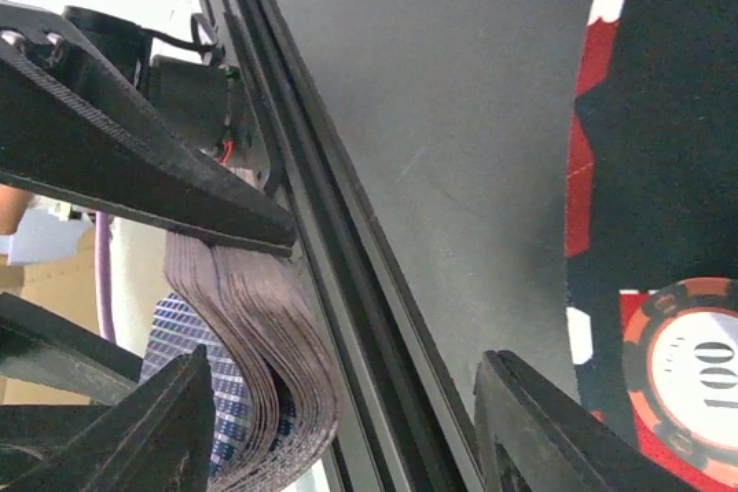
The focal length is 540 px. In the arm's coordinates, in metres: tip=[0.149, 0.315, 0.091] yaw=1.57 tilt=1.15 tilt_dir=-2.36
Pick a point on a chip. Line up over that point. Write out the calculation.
Chip: pixel (698, 341)
Going straight down, the gripper lands at: (344, 379)
Gap right in the picture ≈ 0.026 m
Gap up in the picture ≈ 0.006 m
Picture right, in the arm's axes = (cos(yaw), sin(yaw)) = (cos(1.57), sin(1.57)) = (0.001, 1.000)
Picture up, in the arm's axes = (-sin(yaw), cos(yaw)) = (-1.000, 0.001)
Move = gap right * picture right + gap up * picture up = 0.026 * (0.001, 1.000) + 0.006 * (-1.000, 0.001) = (-0.006, 0.026) m
Goal = tip + move = (0.149, 0.315) + (-0.006, 0.026) = (0.143, 0.341) m
Length of the move = sqrt((-0.006)^2 + 0.026^2) = 0.027 m
Already lined up (within 0.02 m)? 0.027 >= 0.02, so no
